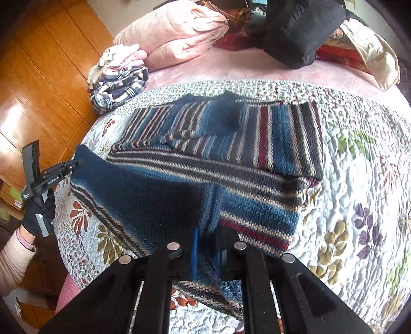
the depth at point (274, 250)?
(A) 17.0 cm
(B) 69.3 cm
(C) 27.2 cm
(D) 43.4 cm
A
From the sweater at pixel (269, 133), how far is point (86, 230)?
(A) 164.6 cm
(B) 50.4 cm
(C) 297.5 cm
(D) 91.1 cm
B
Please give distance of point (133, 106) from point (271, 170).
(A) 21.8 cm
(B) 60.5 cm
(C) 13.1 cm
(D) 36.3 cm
B
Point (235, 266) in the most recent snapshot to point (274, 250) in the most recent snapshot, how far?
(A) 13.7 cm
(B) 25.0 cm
A
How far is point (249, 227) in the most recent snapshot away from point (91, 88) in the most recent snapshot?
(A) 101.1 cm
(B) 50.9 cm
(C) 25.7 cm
A
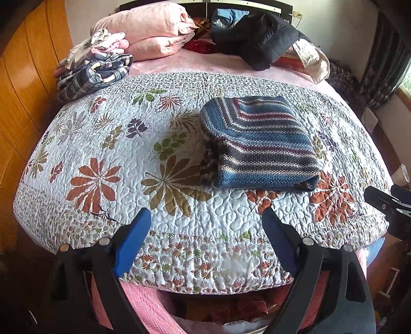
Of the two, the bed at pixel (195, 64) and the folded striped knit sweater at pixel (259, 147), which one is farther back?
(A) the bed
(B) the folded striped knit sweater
A
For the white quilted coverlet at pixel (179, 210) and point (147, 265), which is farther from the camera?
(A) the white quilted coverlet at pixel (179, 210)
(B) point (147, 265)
A
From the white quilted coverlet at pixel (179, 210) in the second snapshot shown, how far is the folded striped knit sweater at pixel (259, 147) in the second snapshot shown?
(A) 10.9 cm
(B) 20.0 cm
B
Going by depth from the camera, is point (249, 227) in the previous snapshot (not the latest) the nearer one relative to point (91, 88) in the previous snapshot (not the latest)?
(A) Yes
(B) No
A
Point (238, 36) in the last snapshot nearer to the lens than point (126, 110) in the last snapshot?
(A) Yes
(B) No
B
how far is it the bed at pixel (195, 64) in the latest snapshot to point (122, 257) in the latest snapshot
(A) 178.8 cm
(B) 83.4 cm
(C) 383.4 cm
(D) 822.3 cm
B
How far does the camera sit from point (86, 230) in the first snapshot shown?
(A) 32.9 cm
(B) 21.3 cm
A
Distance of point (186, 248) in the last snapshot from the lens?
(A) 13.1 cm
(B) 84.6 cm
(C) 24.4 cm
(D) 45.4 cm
C
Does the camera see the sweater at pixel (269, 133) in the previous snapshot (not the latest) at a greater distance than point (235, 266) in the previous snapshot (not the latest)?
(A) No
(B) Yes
B
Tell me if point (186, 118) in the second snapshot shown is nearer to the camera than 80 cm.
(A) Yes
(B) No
A
